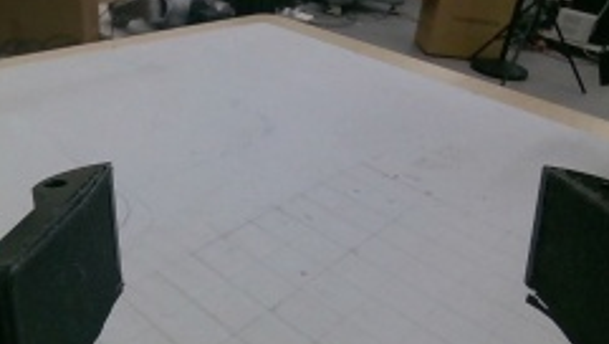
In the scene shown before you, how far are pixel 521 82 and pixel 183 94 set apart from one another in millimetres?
2471

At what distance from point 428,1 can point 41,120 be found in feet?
9.006

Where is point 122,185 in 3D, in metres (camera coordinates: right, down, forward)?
(-0.097, 0.007, 0.287)

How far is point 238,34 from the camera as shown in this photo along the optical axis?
563 millimetres

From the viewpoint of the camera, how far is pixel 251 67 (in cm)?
47.8

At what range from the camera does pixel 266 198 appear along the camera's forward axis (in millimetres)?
295

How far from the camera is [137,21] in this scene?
247.7 cm

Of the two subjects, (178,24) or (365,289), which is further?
(178,24)

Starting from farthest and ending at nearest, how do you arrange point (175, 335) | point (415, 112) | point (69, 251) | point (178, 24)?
point (178, 24)
point (415, 112)
point (175, 335)
point (69, 251)

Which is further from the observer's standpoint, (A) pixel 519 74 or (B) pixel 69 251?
(A) pixel 519 74

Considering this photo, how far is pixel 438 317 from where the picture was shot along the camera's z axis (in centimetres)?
23.4

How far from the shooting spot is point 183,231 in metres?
0.260

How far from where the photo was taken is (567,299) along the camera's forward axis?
0.092m

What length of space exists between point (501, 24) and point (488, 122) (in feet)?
8.305

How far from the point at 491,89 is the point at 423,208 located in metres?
0.295

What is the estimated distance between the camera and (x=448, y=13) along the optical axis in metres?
2.725

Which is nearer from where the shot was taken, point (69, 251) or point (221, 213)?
point (69, 251)

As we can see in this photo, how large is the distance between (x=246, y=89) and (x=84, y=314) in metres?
0.358

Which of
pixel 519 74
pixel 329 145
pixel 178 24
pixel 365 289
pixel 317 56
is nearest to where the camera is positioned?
pixel 365 289

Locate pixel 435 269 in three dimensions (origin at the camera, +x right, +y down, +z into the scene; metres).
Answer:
(0.062, 0.046, 0.263)

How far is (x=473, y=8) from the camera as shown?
2705mm

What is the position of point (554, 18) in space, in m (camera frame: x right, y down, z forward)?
(1.323, -0.814, 2.983)

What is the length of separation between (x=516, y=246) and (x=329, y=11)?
3279 millimetres
